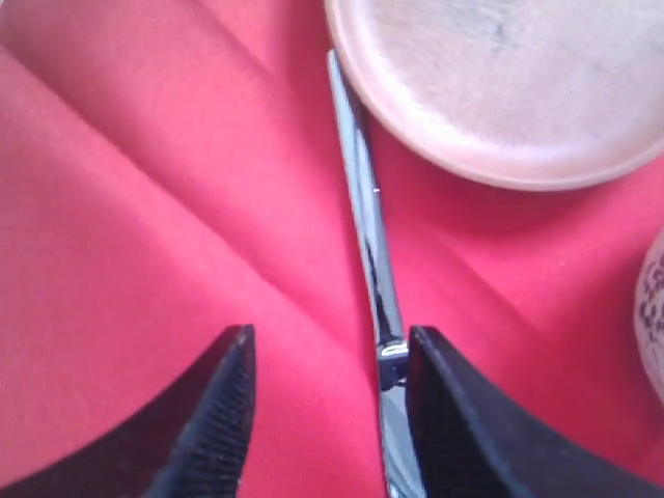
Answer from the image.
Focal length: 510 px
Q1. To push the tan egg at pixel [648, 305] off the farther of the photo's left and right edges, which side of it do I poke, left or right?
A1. right

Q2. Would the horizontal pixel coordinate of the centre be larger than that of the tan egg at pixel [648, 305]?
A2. no

